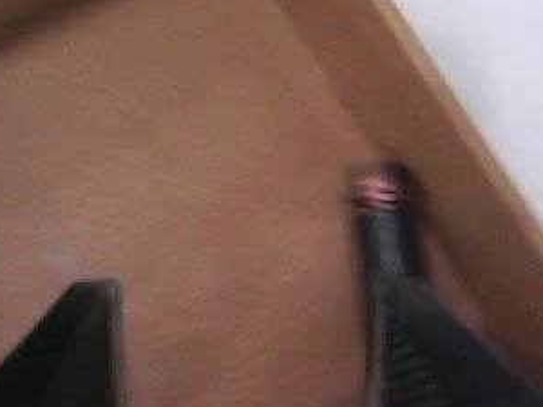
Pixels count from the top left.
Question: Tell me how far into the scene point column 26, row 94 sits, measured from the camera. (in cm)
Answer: Approximately 24.3 cm.

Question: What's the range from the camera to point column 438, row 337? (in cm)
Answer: Close to 9.9 cm.

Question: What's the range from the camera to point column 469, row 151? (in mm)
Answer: The camera is 209 mm from point column 469, row 151.

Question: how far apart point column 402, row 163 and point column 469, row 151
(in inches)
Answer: Close to 1.5 in.

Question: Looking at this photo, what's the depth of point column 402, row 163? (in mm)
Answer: About 246 mm from the camera.

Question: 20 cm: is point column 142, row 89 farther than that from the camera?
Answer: yes

